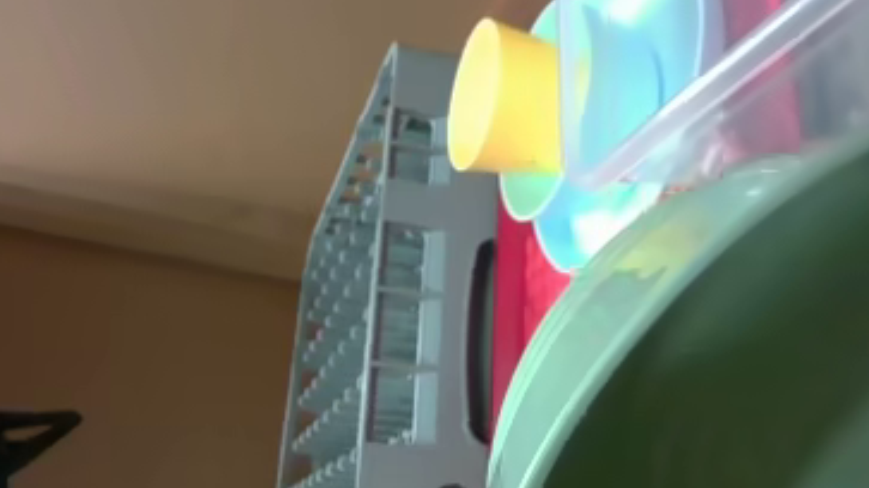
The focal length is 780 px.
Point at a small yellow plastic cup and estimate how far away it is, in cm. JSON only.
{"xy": [501, 127], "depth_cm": 36.0}
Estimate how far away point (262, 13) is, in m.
0.78
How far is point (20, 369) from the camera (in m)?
1.04
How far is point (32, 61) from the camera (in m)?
0.88
